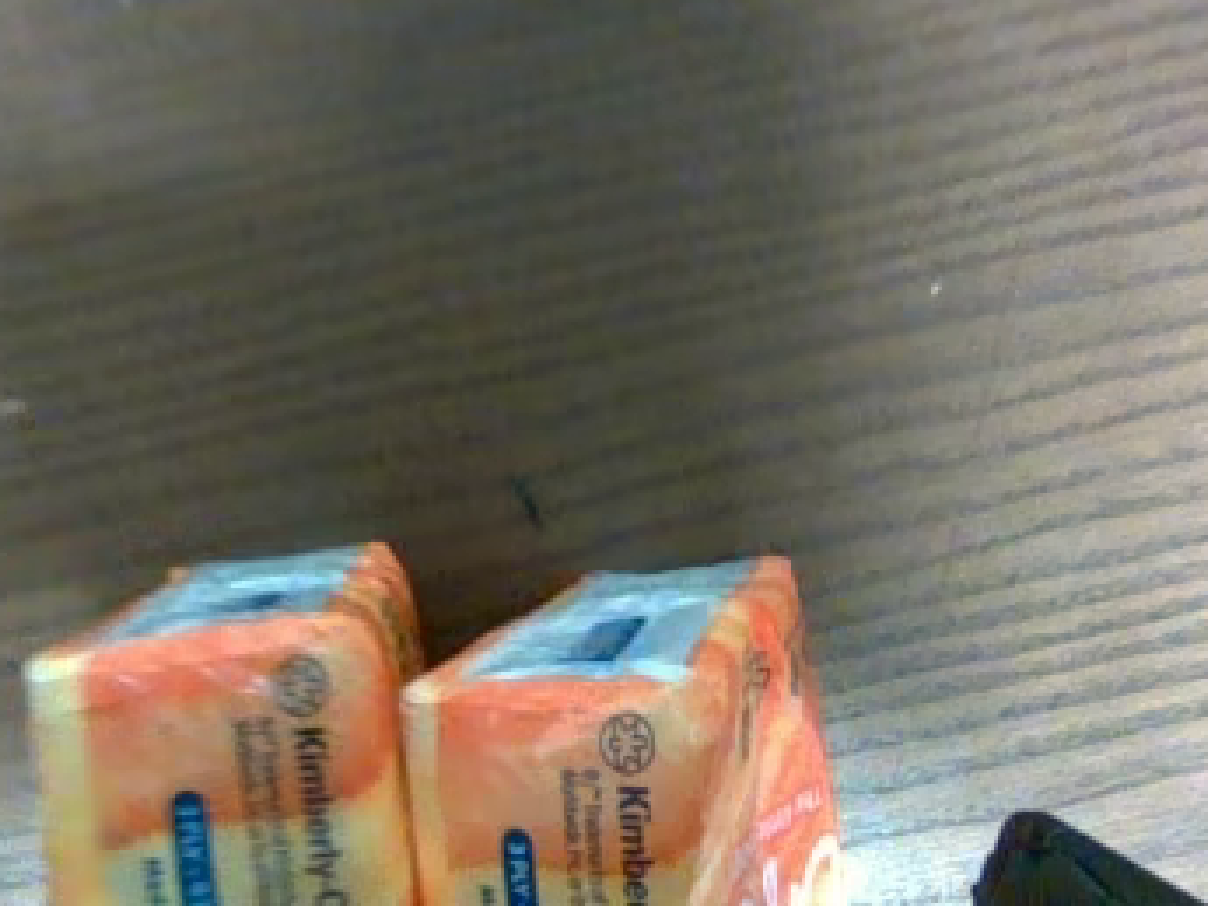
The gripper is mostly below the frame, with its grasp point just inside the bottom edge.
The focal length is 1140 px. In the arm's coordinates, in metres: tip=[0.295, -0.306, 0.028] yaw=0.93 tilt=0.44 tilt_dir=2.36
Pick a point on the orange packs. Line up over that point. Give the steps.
Orange packs: at (614, 788)
Where the gripper would land: (450, 875)
Gap right in the image ≈ 0.010 m
Gap up in the image ≈ 0.013 m
Image right, in the arm's axes = (cos(yaw), sin(yaw)) = (cos(0.93), sin(0.93)) = (0.598, 0.802)
Image up, in the arm's axes = (-sin(yaw), cos(yaw)) = (-0.802, 0.598)
Move = gap right · image right + gap up · image up = 0.010 · (0.598, 0.802) + 0.013 · (-0.802, 0.598) = (-0.004, 0.016) m
Goal = tip + move = (0.295, -0.306) + (-0.004, 0.016) = (0.291, -0.290) m
Distance to move = √((-0.004)² + 0.016²) = 0.016 m
Already lined up (within 0.02 m)? 0.016 < 0.02, so yes
